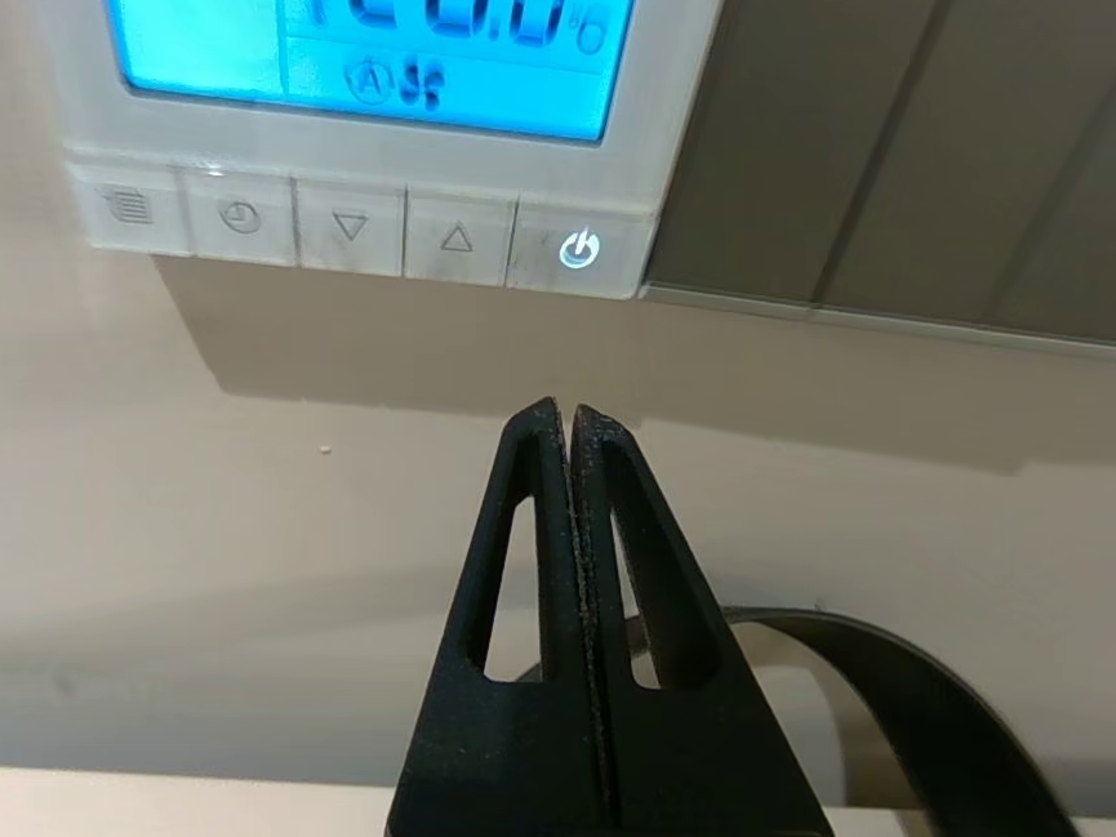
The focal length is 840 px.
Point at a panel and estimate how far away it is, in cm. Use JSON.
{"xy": [677, 110], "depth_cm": 11.2}
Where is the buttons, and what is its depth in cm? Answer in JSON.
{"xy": [350, 225], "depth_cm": 12.3}
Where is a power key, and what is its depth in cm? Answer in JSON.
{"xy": [581, 248], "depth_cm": 12.6}
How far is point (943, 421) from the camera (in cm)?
17.6
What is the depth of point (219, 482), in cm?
19.0
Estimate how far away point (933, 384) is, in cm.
16.9
